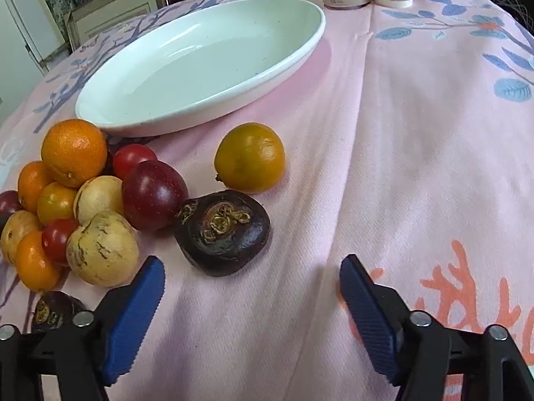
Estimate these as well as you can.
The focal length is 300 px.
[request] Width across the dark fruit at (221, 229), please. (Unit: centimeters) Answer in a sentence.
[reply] Side to side, the width of the dark fruit at (221, 229) is about 4 centimeters.
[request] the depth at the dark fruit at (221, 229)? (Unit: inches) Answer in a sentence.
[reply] The range from the camera to the dark fruit at (221, 229) is 5 inches.
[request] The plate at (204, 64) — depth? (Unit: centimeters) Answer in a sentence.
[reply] The depth of the plate at (204, 64) is 28 centimeters.
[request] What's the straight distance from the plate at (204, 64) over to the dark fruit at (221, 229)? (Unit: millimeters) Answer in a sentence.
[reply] The vector from the plate at (204, 64) to the dark fruit at (221, 229) has a length of 207 millimeters.
